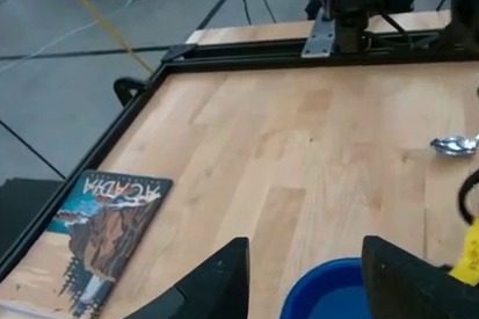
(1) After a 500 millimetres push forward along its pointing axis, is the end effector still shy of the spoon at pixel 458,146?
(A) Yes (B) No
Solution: (B)
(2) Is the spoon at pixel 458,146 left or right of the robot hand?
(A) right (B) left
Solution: (A)
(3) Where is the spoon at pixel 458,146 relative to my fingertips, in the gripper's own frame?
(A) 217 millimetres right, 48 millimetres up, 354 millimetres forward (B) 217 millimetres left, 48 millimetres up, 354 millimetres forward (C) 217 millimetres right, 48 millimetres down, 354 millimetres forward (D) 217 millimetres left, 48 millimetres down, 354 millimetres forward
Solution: (C)
